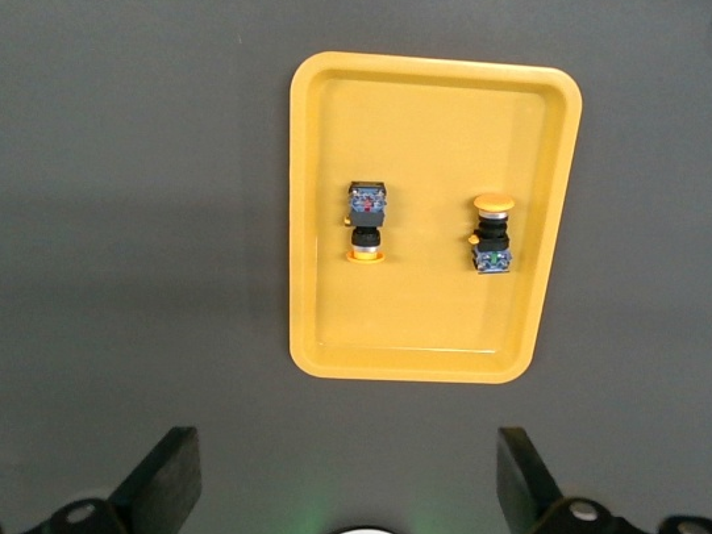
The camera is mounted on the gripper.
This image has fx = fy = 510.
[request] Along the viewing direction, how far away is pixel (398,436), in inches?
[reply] about 25 inches
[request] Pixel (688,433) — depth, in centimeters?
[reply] about 62 centimeters
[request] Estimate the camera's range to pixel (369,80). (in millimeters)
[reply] about 471 millimeters
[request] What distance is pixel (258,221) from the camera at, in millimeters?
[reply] about 525 millimeters
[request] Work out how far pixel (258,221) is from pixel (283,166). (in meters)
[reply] about 0.06 meters
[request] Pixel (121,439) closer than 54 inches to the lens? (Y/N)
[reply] Y
